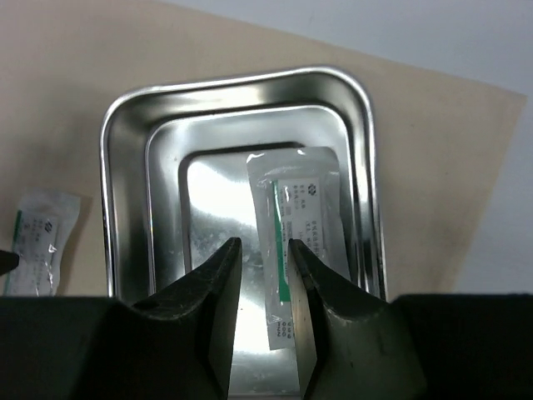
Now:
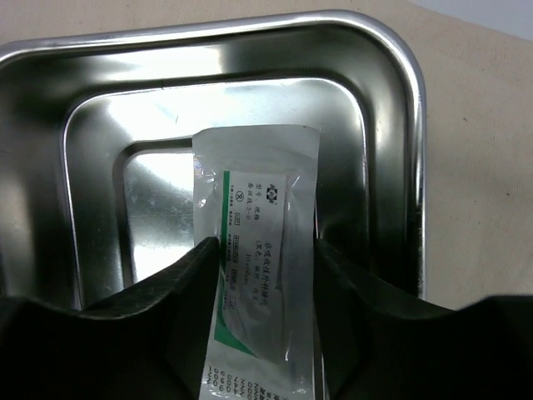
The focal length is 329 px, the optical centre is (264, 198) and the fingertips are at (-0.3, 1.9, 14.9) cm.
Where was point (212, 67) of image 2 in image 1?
[247, 101]
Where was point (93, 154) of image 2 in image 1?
[166, 162]
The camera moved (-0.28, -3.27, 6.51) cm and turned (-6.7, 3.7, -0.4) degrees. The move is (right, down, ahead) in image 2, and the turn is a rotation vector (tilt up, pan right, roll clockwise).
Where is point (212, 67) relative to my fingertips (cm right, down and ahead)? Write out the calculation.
Same point in image 1: (247, 101)
Lens distortion: small
With the camera's turn undone = (247, 101) rotated by (6.7, -3.7, 0.4) degrees = (225, 57)
Parallax in x = 225 − 212 = 13 px
Pixels from centre = 225 − 264 = -39 px
Depth = (focal length × move right − pixels from centre × move ahead) ÷ parallax = (329 × (-0.28) − (-39) × 6.51) ÷ 13 = (-92.12 − (-253.89)) ÷ 13 = 161.77 ÷ 13 = 12.4 cm
Right of the camera = (x − centre x) × depth ÷ focal length = (212 − 264) × 12.4 ÷ 329 = -2.0 cm
Down from the camera = (y − centre y) × depth ÷ focal length = (67 − 198) × 12.4 ÷ 329 = -4.9 cm
Offset = (right, down, depth) − fingertips = (-2.0, -4.9, 12.4) − (-0.3, 1.9, 14.9) = (-1.7, -6.8, -2.5) cm
Between the fingers? no
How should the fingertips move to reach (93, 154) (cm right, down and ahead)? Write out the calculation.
Same point in image 1: (166, 162)
Lens distortion: small
With the camera's turn undone = (166, 162) rotated by (6.7, -3.7, 0.4) degrees = (140, 120)
Parallax in x = 140 − 93 = 47 px
Pixels from centre = 140 − 264 = -124 px
Depth = (focal length × move right − pixels from centre × move ahead) ÷ parallax = (329 × (-0.28) − (-124) × 6.51) ÷ 47 = (-92.12 − (-807.24)) ÷ 47 = 715.12 ÷ 47 = 15.2 cm
Right of the camera = (x − centre x) × depth ÷ focal length = (93 − 264) × 15.2 ÷ 329 = -7.9 cm
Down from the camera = (y − centre y) × depth ÷ focal length = (154 − 198) × 15.2 ÷ 329 = -2.0 cm
Offset = (right, down, depth) − fingertips = (-7.9, -2.0, 15.2) − (-0.3, 1.9, 14.9) = (-7.6, -3.9, 0.3) cm
Between the fingers? no
